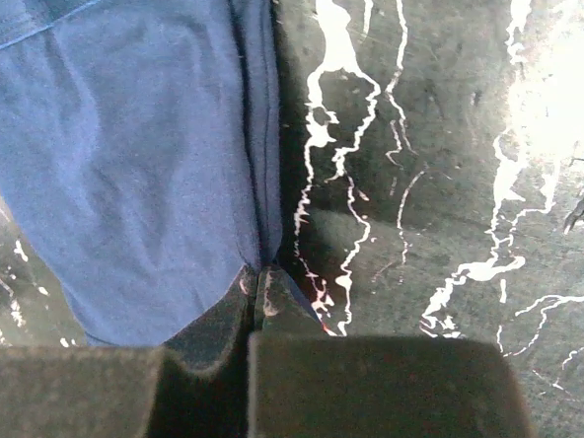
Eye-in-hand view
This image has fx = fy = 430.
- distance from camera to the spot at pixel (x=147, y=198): 18.8 cm.
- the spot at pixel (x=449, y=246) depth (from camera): 16.4 cm.
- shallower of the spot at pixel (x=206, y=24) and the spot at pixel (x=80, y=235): The spot at pixel (x=206, y=24).
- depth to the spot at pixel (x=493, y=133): 13.6 cm.
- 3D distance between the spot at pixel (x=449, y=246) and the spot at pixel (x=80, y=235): 17.0 cm.
